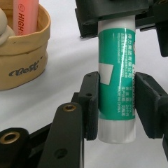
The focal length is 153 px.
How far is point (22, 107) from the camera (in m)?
0.174
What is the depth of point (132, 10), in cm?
8.7
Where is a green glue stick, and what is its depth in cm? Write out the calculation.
Position in the image: (117, 52)
Opposite edges: (99, 79), (134, 79)
Size in pixels = 134 - 99 = 35 px
Actual size ~ 2.0 cm
Depth = focal length * actual size / size in pixels = 153 * 2.0 / 35 = 8.7 cm
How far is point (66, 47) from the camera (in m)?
0.251
